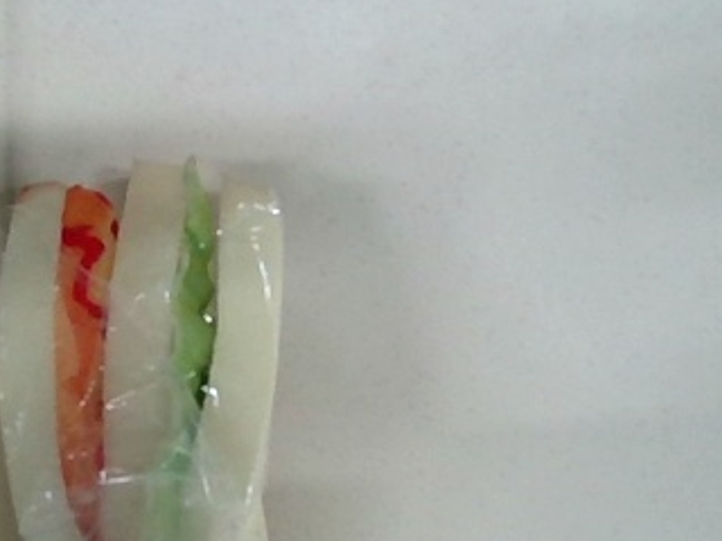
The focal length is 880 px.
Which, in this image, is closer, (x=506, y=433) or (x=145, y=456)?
(x=145, y=456)

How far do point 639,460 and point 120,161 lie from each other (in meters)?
0.144

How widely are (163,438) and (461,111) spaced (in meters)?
0.104

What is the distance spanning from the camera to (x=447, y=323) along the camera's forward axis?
0.683 feet

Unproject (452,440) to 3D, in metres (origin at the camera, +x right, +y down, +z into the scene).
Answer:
(0.021, 0.041, 0.215)

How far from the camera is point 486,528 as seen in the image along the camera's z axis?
0.726 feet

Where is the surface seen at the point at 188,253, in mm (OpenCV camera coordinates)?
(-31, -3, 152)

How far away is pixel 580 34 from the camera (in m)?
0.198

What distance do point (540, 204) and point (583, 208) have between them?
0.40 inches

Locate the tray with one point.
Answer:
[549,156]

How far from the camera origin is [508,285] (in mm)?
208

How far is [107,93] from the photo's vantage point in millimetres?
185

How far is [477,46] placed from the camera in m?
0.195

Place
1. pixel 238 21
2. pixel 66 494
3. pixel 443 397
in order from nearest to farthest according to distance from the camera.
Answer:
pixel 66 494 → pixel 238 21 → pixel 443 397

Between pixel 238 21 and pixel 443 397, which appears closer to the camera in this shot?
pixel 238 21

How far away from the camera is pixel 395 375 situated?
0.209 metres

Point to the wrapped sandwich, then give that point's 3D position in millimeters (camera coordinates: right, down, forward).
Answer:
(136, 384), at (-35, 18, 134)

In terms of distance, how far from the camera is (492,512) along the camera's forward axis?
8.69 inches

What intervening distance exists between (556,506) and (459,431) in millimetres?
32
